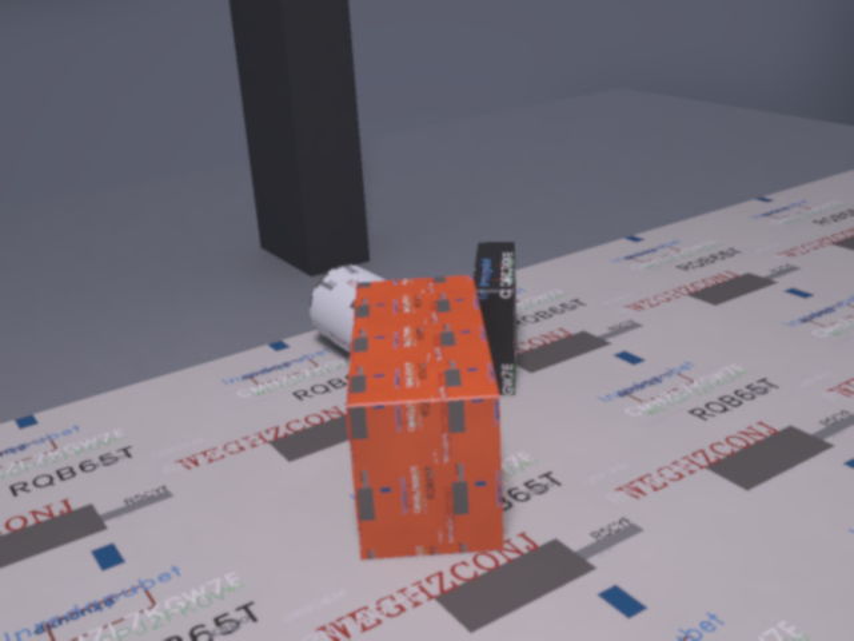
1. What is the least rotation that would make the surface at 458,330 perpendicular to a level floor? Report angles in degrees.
~90 degrees
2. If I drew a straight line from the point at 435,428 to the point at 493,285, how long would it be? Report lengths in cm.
~20.7 centimeters
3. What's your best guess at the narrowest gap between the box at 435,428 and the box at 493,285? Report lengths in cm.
~0.7 centimeters
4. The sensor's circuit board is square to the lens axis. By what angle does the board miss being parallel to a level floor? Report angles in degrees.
~67 degrees
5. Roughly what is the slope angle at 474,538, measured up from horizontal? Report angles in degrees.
~90 degrees
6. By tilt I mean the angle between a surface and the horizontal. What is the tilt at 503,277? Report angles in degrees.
~0 degrees
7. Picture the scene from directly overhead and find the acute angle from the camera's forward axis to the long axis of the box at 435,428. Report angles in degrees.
~1 degree
